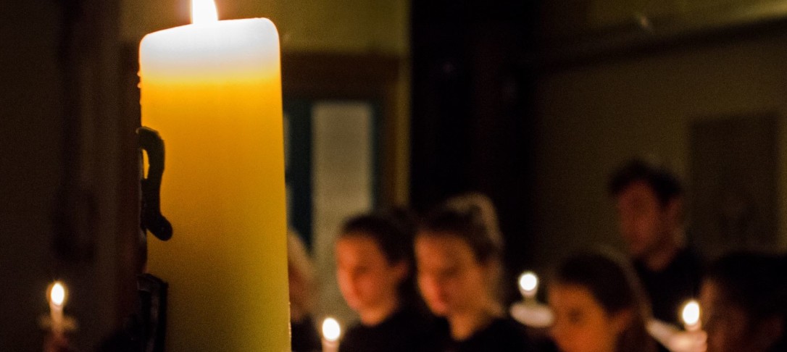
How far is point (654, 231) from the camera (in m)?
5.018
